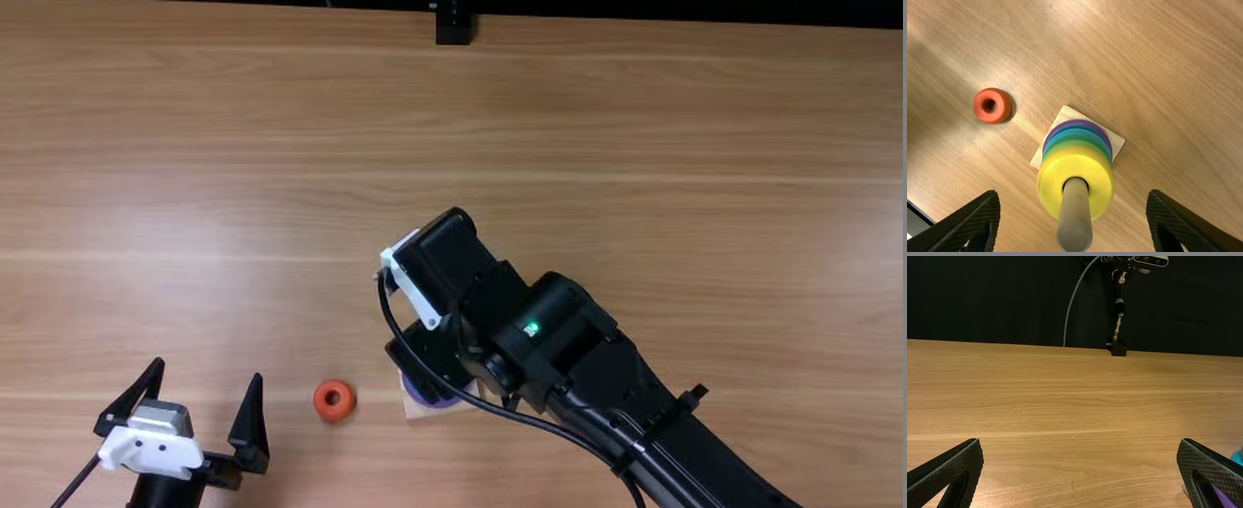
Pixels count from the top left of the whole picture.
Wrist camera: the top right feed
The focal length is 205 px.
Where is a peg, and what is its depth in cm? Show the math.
Location: (1076, 215)
Edge pixels: (1060, 214), (1089, 214)
Apparent span = 1089 - 1060 = 29 px
Physical span ≈ 1.5 cm
Distance from the camera = focal length × physical span / apparent span = 205 × 1.5 / 29 = 10.6 cm
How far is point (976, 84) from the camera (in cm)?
25.6
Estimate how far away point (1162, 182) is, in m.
0.263
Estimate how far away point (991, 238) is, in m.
0.087
